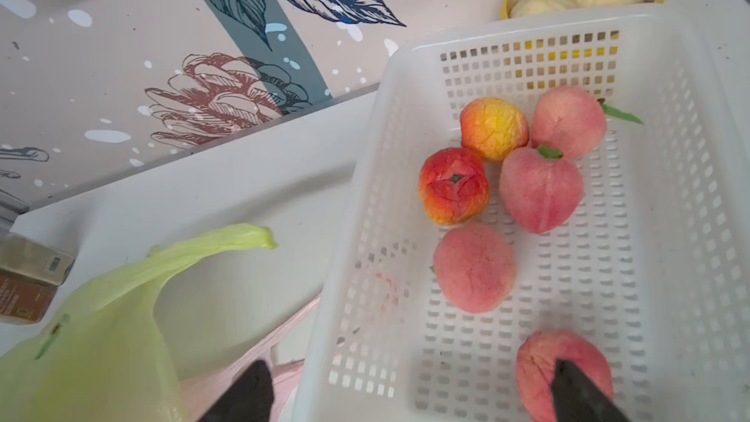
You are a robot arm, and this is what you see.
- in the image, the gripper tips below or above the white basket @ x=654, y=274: below
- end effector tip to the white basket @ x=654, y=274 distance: 11 inches
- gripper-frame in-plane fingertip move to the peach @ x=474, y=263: right: 2 inches, down: 4 inches
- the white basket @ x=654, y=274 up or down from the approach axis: down
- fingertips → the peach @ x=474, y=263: 8 inches
